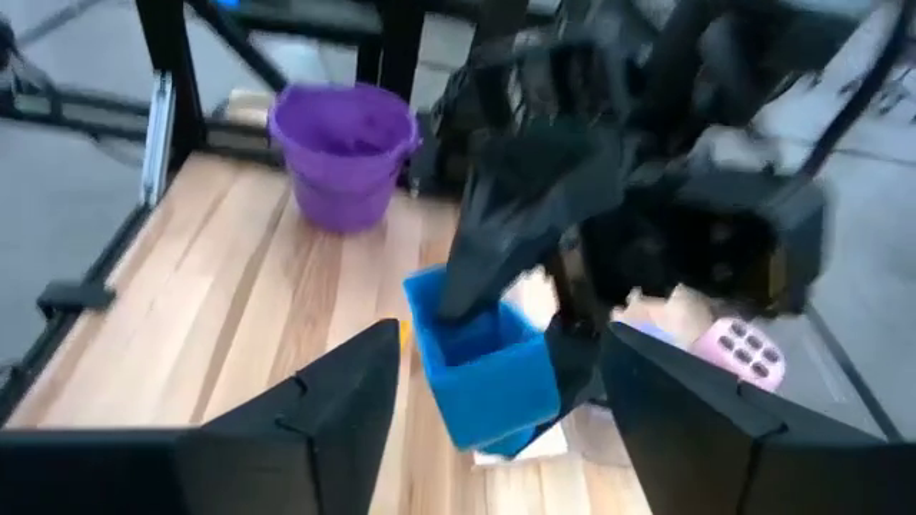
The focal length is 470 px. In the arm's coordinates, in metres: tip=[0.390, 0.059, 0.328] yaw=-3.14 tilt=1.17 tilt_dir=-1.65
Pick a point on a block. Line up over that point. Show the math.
Block: pixel (480, 364)
Going straight down, the gripper lands at: (482, 385)
Error right in the picture ≈ -0.002 m
Error up in the picture ≈ 0.004 m
Picture right, in the arm's axes = (cos(yaw), sin(yaw)) = (cos(-3.14), sin(-3.14)) = (-1.000, -0.002)
Picture up, in the arm's axes = (-sin(yaw), cos(yaw)) = (0.002, -1.000)
Move = error right × picture right + error up × picture up = -0.002 × (-1.000, -0.002) + 0.004 × (0.002, -1.000) = (0.002, -0.004) m
New position = tip + move = (0.390, 0.059) + (0.002, -0.004) = (0.392, 0.055) m
Distance to move = √(0.002² + (-0.004)²) = 0.004 m
Lined up to begin with (within 0.02 m)? 0.004 < 0.02, so yes
